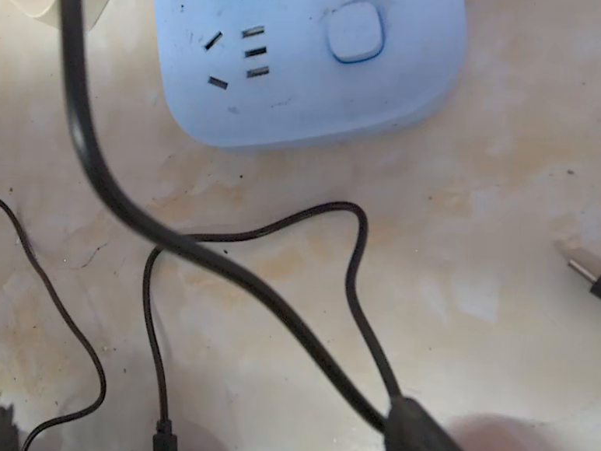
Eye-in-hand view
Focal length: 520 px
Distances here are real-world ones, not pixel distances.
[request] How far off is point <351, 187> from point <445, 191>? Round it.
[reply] roughly 0.03 m
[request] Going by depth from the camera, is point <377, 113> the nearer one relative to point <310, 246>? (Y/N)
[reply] Y
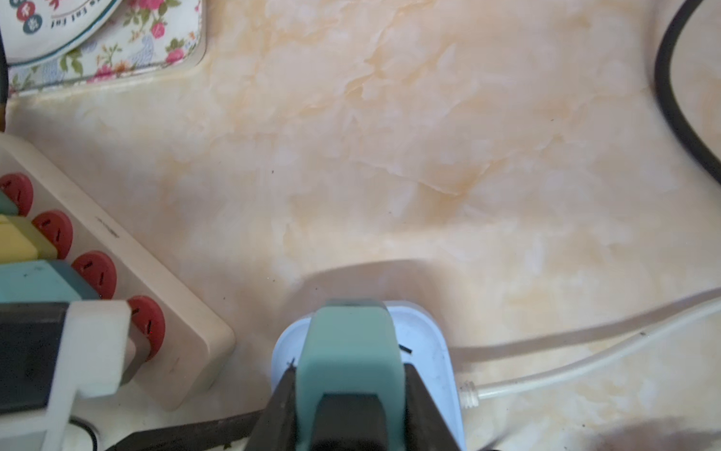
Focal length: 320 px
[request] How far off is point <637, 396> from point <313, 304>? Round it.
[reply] roughly 0.19 m
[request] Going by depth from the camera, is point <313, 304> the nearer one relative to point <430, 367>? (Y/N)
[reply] N
